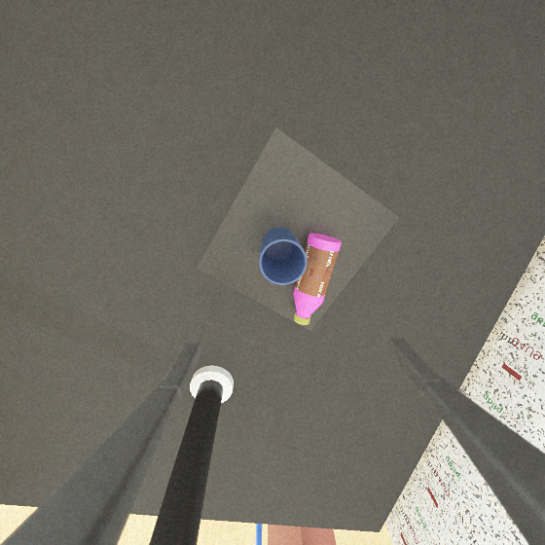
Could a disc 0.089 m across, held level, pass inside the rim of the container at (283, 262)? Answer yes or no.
no
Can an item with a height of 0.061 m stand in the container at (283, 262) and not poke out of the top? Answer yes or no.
yes
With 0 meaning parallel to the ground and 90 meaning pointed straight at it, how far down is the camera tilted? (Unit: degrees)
70
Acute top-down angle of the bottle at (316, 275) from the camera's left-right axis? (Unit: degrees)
78
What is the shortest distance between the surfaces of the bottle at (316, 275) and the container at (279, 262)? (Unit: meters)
0.010
